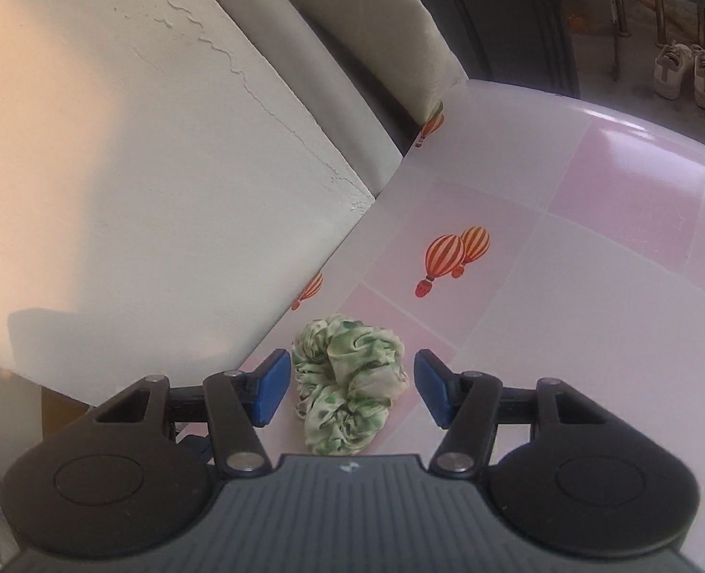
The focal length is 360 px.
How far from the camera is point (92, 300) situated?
193 millimetres

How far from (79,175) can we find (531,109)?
32.7cm

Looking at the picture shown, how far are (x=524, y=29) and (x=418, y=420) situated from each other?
0.513 meters

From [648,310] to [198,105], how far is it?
0.284 metres

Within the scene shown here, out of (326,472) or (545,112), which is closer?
(326,472)

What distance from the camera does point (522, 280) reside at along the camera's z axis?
0.199 m

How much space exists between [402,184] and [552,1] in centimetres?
46.0

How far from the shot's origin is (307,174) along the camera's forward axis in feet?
0.820

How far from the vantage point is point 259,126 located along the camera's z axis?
208 mm

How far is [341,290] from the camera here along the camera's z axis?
277 millimetres

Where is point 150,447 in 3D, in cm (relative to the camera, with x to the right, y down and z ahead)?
(-3.9, 3.1, 5.5)

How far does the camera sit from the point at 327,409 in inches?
7.86

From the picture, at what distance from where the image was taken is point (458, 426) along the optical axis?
7.0 centimetres

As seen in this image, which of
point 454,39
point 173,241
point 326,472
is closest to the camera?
point 326,472

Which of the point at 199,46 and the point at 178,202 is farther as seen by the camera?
the point at 178,202

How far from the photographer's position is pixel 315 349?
0.760 feet

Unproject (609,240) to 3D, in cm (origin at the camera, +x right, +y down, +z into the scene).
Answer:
(15.6, -2.7, 17.3)

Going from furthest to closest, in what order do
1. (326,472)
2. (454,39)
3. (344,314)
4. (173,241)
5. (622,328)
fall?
(454,39), (344,314), (173,241), (622,328), (326,472)

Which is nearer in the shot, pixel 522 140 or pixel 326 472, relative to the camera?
pixel 326 472

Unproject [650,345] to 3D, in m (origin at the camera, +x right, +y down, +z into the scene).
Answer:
(0.159, 0.033, 0.139)

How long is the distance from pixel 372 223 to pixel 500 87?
0.177 metres

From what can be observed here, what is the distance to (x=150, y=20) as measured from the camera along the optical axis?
5.09 inches

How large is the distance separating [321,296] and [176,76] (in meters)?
0.194
